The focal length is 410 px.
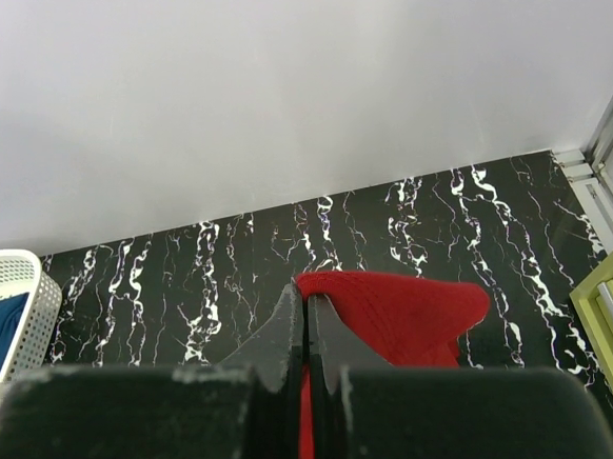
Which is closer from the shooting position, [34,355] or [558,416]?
[558,416]

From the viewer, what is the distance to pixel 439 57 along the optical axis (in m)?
0.503

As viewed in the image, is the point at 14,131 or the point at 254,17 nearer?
the point at 254,17

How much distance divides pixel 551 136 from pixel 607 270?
0.276 meters

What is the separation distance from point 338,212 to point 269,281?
163mm

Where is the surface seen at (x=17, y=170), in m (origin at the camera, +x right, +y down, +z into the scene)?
(-0.419, -0.086, 0.598)

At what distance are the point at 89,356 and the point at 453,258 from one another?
59.3 centimetres

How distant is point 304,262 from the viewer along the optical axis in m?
0.656

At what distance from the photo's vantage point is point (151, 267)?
0.724m

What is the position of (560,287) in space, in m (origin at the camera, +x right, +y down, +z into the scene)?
(0.341, 0.079, 0.543)

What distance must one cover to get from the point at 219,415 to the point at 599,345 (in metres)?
0.576

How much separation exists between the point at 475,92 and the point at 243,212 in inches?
16.31

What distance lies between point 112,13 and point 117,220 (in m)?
0.387

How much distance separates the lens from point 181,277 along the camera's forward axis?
697 mm

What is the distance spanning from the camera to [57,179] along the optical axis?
623 millimetres

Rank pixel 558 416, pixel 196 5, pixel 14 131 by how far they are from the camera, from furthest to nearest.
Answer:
1. pixel 14 131
2. pixel 196 5
3. pixel 558 416

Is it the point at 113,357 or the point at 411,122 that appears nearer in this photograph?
the point at 411,122

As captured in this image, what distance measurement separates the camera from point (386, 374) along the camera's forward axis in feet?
0.115

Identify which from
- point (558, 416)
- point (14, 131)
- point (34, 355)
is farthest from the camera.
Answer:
point (34, 355)

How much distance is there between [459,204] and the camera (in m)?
0.645

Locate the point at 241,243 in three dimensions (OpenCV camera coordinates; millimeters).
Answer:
(-110, 25, 704)

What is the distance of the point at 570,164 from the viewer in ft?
2.114

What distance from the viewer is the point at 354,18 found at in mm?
453
